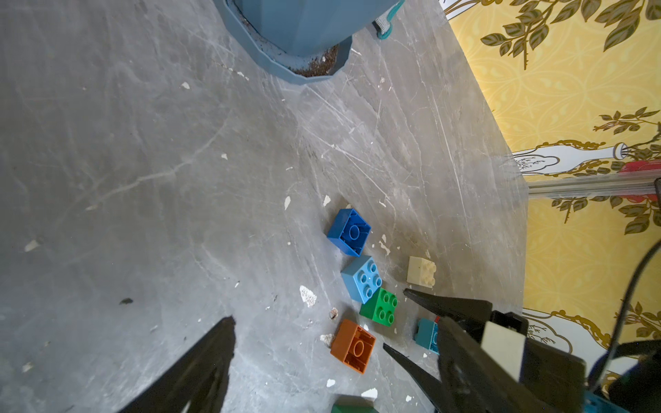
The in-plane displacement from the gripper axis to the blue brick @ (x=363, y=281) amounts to 3.1 centimetres right and 7.8 centimetres down.
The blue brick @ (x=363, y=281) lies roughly 13.4 centimetres from the fingertips.
